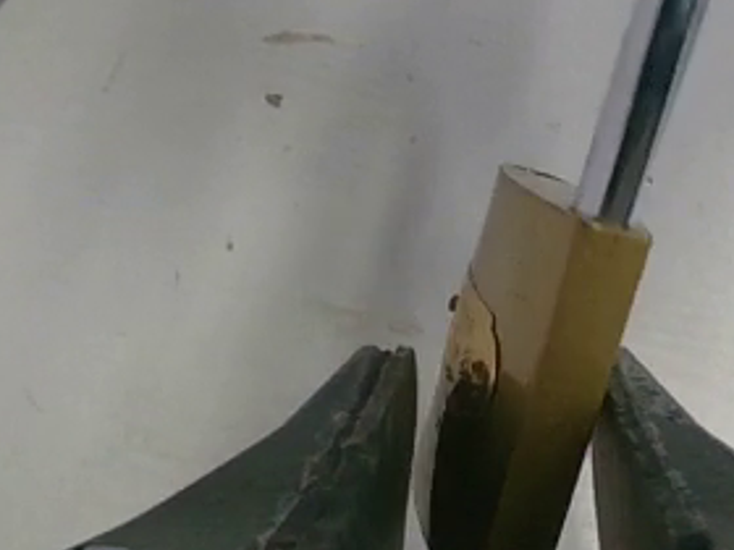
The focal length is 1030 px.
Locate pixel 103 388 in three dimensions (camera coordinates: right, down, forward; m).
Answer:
(-0.050, 0.022, 0.205)

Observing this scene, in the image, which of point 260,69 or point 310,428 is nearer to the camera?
point 310,428

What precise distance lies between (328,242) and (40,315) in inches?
2.29

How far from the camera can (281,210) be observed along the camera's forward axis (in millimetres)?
217

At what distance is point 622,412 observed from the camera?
4.44 inches

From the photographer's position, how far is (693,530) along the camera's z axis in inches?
3.12

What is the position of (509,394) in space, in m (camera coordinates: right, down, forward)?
(0.018, 0.015, 0.125)

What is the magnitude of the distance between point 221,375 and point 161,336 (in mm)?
15

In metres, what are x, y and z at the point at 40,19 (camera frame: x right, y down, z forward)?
(-0.073, -0.058, 0.241)

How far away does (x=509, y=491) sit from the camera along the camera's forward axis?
0.121 metres

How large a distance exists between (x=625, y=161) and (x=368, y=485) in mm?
51

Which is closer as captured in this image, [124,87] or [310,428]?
[310,428]

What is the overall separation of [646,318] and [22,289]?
0.409ft

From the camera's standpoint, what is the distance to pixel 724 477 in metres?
0.092

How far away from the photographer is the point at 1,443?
203mm

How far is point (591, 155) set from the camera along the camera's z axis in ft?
0.403

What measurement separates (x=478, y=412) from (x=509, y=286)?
17 millimetres

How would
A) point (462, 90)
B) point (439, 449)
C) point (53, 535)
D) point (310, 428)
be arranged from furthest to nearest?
point (462, 90)
point (53, 535)
point (439, 449)
point (310, 428)

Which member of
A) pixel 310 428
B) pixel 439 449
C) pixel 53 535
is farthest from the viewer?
pixel 53 535

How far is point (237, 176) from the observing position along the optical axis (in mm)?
221

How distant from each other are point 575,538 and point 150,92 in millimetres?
130

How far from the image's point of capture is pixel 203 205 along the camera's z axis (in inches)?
8.61

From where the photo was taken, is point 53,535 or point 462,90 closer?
point 53,535
